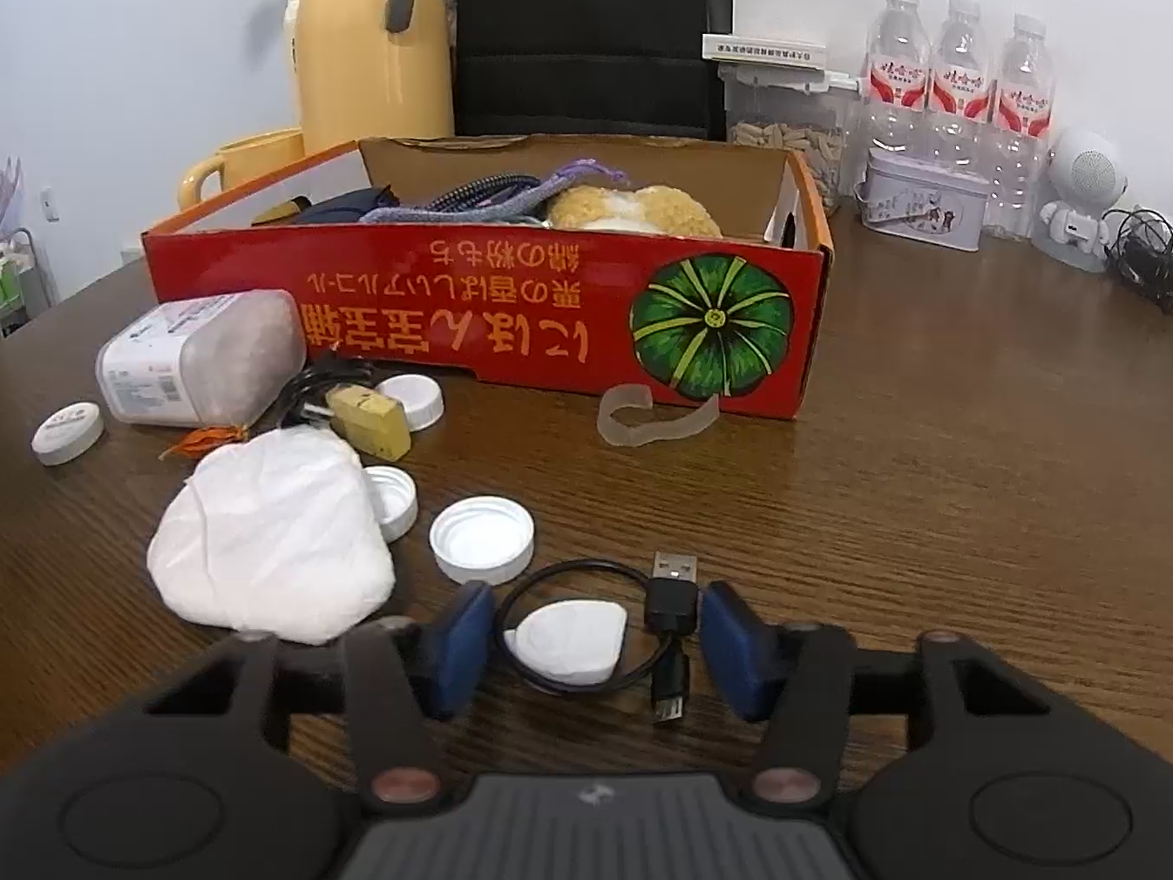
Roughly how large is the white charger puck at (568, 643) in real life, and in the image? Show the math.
True size ≈ 2.9 cm
Opposite edges: (505, 643), (623, 643)
Size in the image = 623 - 505 = 118 px
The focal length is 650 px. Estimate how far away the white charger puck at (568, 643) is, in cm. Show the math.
Depth = focal length × true size / size in the image = 650 × 2.9 / 118 = 16.0 cm
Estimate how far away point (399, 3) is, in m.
0.401
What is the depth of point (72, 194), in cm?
105.6
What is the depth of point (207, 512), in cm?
18.4
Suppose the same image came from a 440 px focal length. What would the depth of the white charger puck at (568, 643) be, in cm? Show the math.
Depth = focal length × true size / size in the image = 440 × 2.9 / 118 = 10.8 cm
